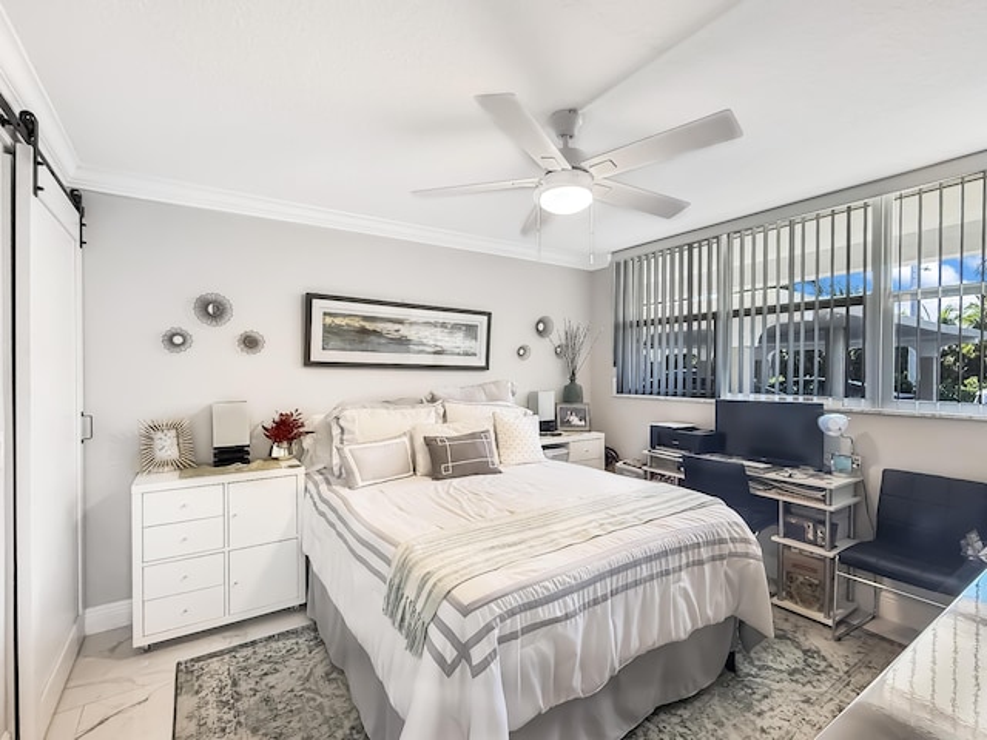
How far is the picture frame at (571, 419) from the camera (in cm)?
435.9
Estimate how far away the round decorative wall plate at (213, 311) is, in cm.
293.8
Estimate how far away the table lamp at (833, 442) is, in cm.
288.3
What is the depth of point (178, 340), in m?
2.831
